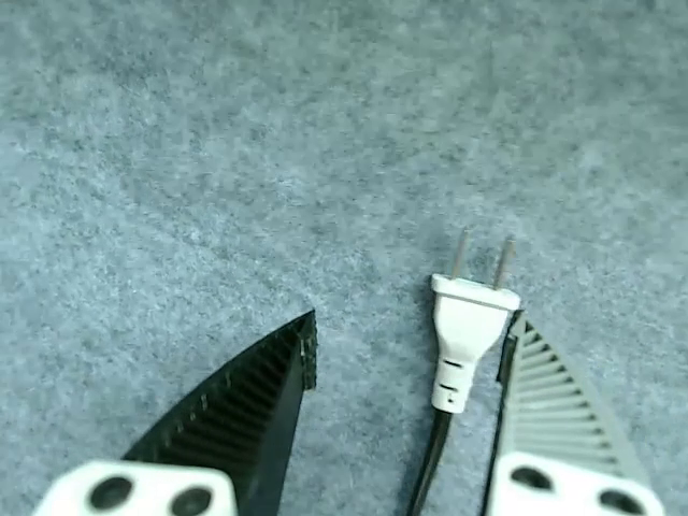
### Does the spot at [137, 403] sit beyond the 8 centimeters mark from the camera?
yes

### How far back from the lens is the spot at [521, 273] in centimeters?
about 14.3 centimeters

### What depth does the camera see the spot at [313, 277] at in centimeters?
about 15.0 centimeters

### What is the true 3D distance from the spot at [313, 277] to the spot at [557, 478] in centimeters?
about 9.1 centimeters

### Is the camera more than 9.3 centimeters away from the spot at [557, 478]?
no

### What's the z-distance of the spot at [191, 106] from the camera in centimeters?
about 15.1 centimeters

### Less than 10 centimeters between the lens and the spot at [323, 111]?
no

